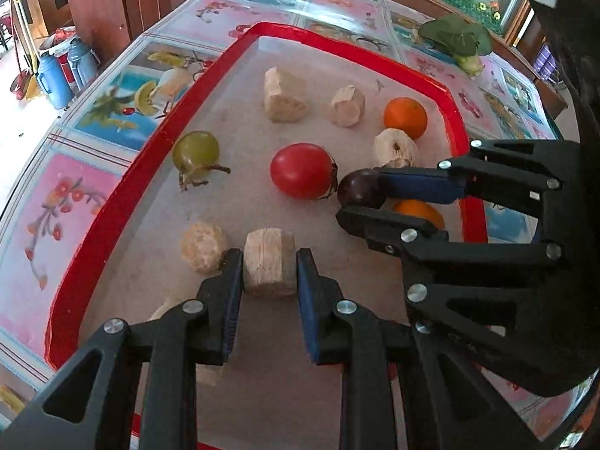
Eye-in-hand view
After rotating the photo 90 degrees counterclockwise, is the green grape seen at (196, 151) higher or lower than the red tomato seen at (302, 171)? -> lower
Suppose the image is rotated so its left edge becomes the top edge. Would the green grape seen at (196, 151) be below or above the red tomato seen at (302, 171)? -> above
